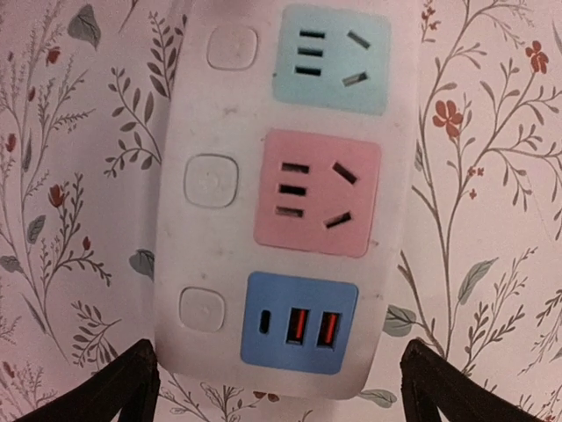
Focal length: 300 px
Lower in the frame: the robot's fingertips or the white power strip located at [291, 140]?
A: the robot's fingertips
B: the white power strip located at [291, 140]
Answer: A
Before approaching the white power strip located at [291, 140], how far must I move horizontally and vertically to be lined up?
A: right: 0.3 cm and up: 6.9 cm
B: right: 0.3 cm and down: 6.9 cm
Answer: A
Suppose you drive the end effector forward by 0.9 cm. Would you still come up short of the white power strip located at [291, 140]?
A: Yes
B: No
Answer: A
